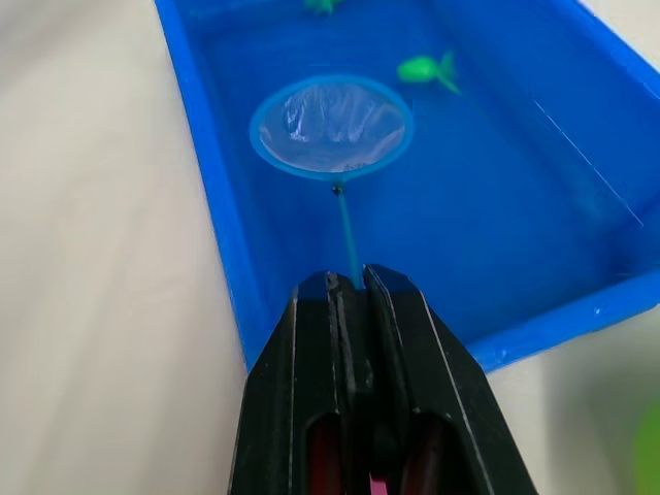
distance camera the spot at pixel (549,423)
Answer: 174 mm
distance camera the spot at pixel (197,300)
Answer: 228 mm
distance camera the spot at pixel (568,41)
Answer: 189 mm
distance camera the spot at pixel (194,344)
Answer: 217 mm
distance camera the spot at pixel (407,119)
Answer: 192 mm
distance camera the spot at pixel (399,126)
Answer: 191 mm
